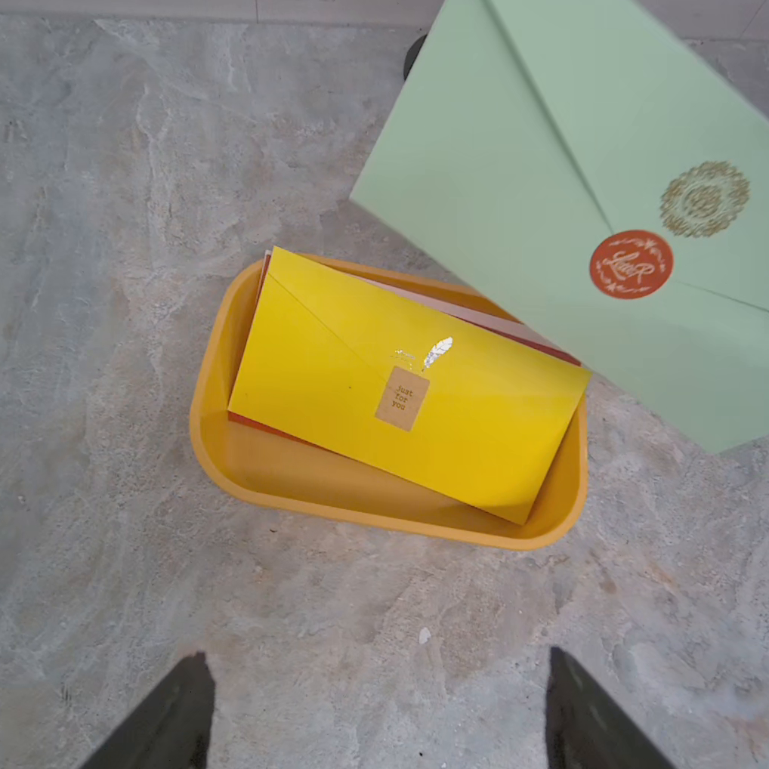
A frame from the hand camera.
Relative to the gripper's current aim, how far over and up or down is the pale green paper envelope at column 560, row 108? Answer in a sentence. You'd go 2.5 inches to the right and 3.4 inches up.
Compute the lateral displacement of the shallow yellow plastic tray at column 273, row 470 from the center of the fingertips. Answer in a sentence. I'd say 2.9 inches to the left.
Report fingertip-to-yellow envelope at column 388, row 382 range. Tell me briefly. 9.4 inches in a straight line.
Along the approach direction, how far is the pale green paper envelope at column 560, row 108 past the fingertips? Tell me briefly. Looks like 5.6 inches.
